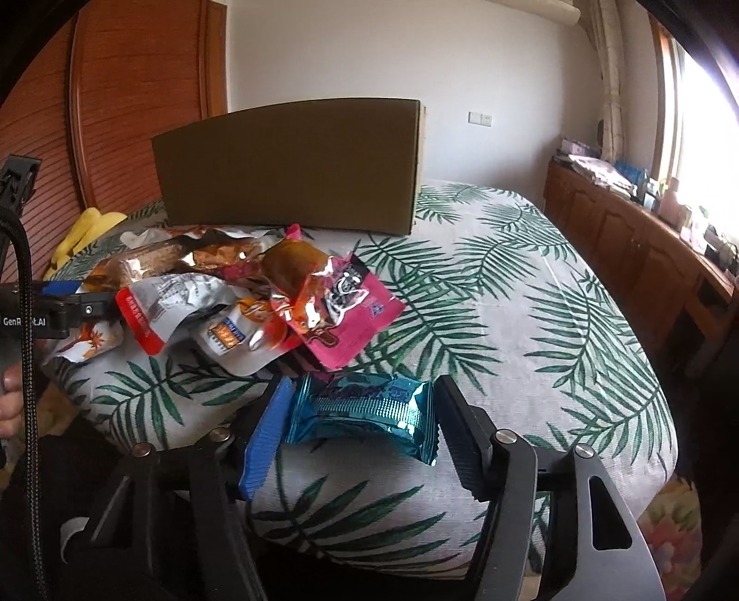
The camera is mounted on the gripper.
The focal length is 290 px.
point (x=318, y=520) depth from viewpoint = 79 millimetres
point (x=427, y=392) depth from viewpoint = 104 millimetres
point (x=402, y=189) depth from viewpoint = 221 millimetres
